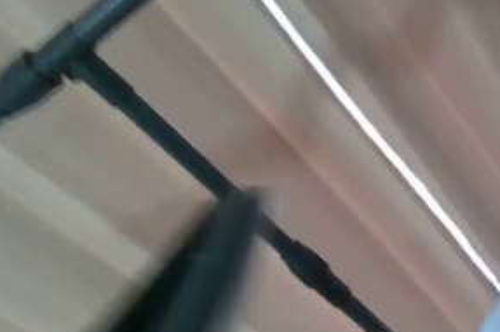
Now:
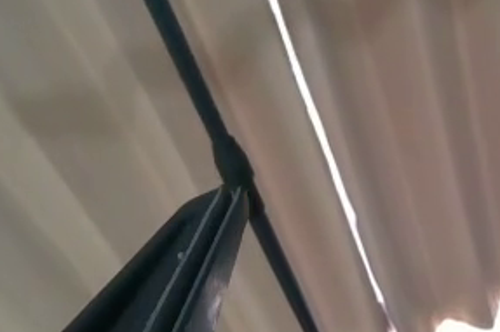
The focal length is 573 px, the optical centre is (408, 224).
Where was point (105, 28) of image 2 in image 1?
hidden
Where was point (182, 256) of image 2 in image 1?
on the gripper
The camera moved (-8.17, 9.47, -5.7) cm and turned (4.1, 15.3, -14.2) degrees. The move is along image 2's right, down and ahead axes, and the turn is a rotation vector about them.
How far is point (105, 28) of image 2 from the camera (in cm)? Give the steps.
In image 1: hidden, so can't triangulate
Estimated depth: about 74.9 cm
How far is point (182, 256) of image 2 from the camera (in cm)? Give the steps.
In image 1: it moves with the camera, so can't triangulate
Estimated depth: about 12.3 cm
